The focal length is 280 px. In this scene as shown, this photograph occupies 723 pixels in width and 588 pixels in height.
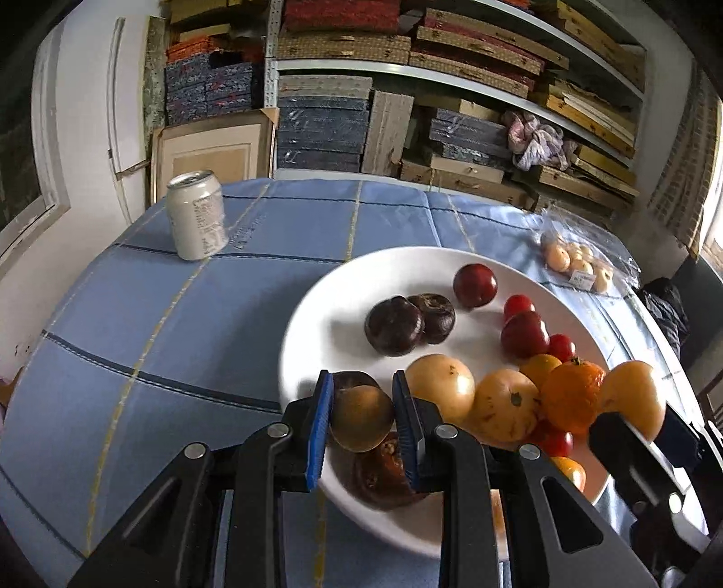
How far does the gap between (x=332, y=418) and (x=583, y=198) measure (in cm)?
150.7

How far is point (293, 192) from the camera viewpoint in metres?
0.408

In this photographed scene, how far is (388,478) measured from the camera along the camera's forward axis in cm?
10.9

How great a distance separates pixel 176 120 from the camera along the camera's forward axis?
905mm

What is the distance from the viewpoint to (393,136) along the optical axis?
1025 mm

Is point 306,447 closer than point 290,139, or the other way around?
point 306,447

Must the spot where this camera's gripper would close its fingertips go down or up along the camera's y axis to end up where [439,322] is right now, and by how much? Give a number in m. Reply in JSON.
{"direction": "up", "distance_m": 0.024}

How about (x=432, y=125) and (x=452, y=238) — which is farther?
(x=432, y=125)

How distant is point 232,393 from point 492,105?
1.428 m

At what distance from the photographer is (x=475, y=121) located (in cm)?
91.9

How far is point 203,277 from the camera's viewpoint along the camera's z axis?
24.4 cm

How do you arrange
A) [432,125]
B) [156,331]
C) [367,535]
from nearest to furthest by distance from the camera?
[367,535] → [156,331] → [432,125]

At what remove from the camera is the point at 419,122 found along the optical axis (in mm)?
1058

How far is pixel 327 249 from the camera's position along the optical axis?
0.976 ft

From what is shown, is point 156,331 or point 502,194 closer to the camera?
point 156,331

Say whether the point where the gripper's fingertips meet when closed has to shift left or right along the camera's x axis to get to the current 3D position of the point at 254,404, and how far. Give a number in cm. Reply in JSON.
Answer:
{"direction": "left", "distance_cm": 7.0}

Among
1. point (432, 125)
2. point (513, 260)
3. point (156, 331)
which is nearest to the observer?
point (156, 331)

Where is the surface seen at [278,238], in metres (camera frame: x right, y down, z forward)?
(-0.099, -0.081, 0.306)

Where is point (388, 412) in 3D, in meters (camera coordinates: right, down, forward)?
(0.011, 0.043, 0.109)

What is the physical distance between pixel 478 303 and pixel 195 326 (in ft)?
0.788

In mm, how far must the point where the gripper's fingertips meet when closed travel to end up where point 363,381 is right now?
18

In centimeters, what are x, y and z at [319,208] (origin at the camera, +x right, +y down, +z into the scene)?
(-6.2, -14.0, 37.4)

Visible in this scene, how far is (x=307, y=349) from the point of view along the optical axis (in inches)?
6.56

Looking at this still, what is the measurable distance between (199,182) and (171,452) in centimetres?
23.7

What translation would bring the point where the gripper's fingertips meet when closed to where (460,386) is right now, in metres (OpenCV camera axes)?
(0.054, 0.008, 0.011)

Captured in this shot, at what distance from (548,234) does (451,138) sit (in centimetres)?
88.1

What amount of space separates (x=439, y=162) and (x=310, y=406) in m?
1.203
